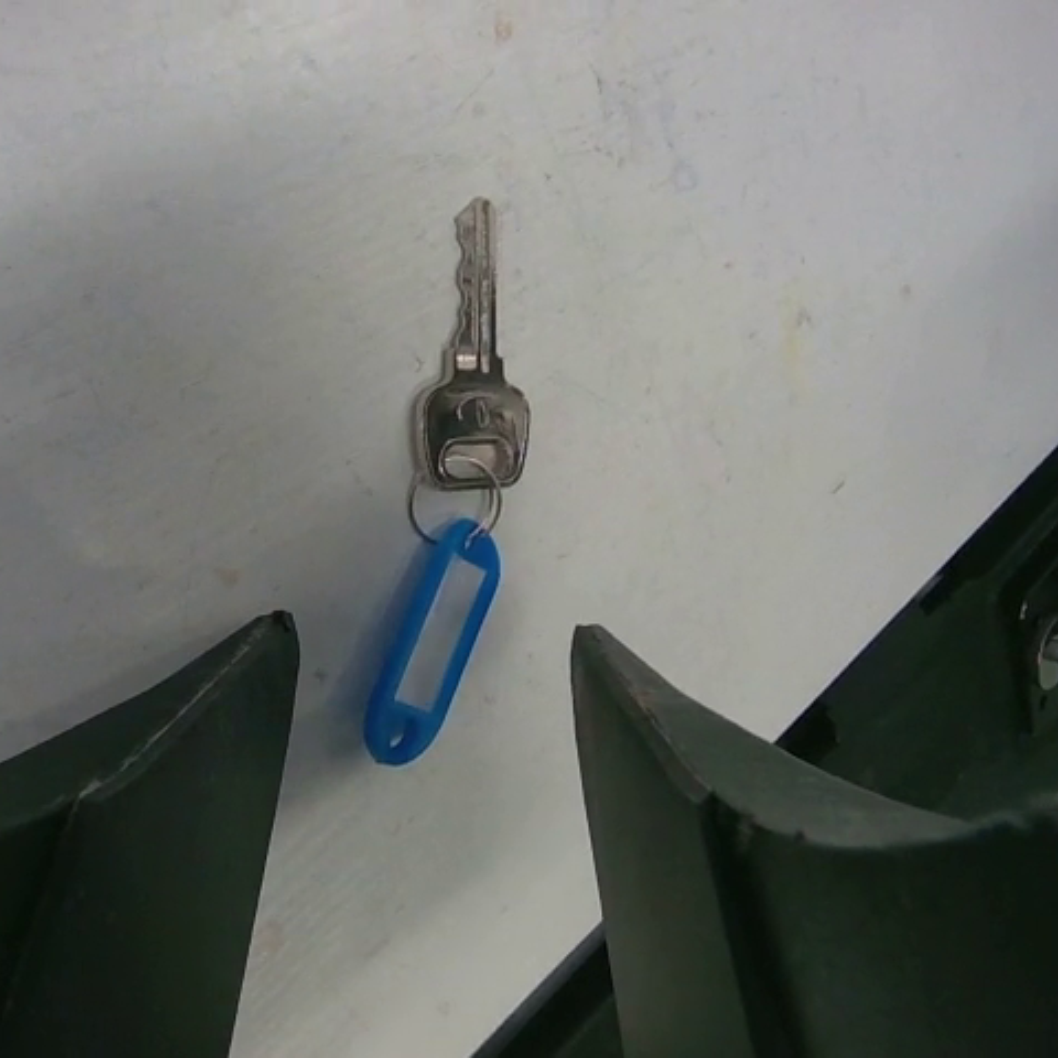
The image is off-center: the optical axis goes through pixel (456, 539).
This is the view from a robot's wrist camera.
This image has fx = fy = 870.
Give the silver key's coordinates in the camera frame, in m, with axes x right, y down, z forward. [0.003, -0.023, 0.161]
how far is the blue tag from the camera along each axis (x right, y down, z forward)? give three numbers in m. [-0.001, 0.011, 0.169]
